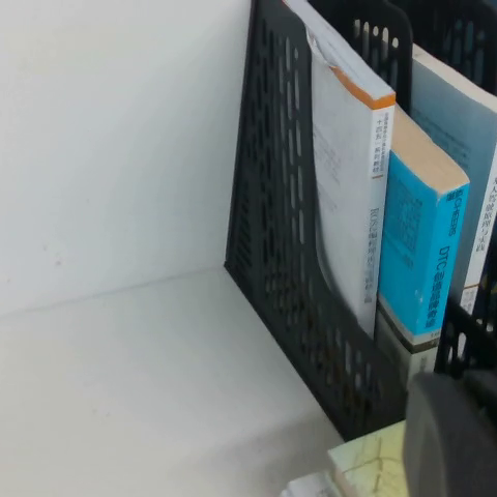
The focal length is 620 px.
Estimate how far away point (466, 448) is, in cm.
8.2
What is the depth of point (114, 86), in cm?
48.5
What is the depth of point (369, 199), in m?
0.391
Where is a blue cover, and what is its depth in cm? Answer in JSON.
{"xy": [424, 222], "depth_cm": 36.7}
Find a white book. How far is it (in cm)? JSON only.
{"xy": [467, 121], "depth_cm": 40.5}
